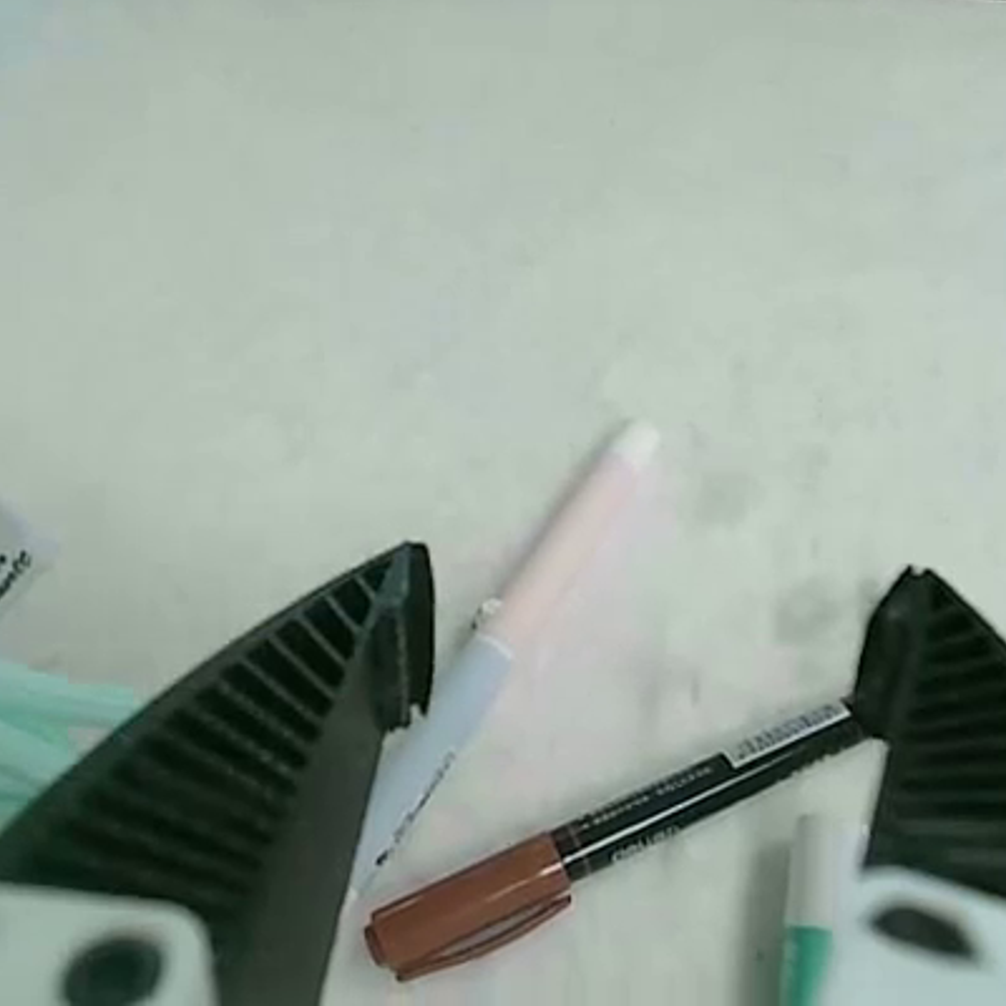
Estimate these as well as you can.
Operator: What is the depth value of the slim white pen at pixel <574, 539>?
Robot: 10.8 inches
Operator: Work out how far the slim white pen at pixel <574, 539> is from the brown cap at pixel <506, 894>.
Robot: 3.3 inches
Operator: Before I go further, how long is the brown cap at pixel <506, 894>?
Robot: 1.5 inches
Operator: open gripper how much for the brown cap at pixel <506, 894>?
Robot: 0.6 inches
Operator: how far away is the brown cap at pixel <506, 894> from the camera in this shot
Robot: 8.8 inches
